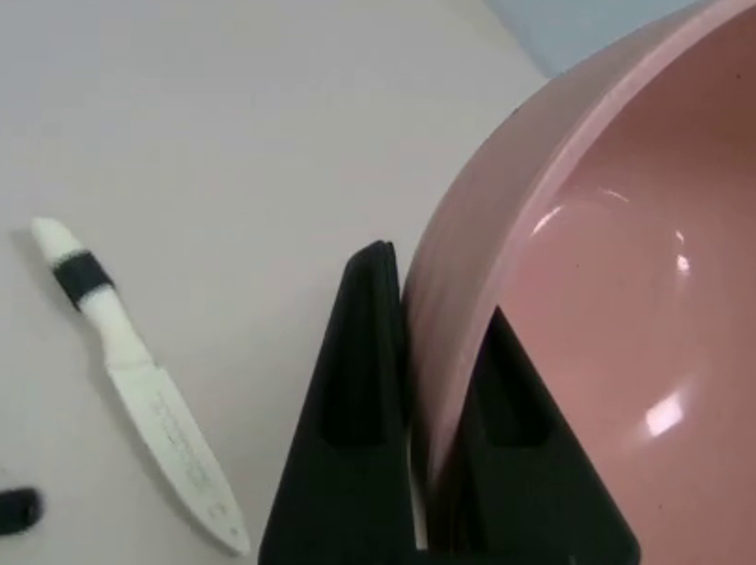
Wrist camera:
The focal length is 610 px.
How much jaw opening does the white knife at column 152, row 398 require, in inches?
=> 0.9 inches.
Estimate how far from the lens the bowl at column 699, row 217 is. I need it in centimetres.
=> 15.5 centimetres.
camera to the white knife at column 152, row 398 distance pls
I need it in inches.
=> 11.9 inches.
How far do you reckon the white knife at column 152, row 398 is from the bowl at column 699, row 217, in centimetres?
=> 25.1 centimetres.
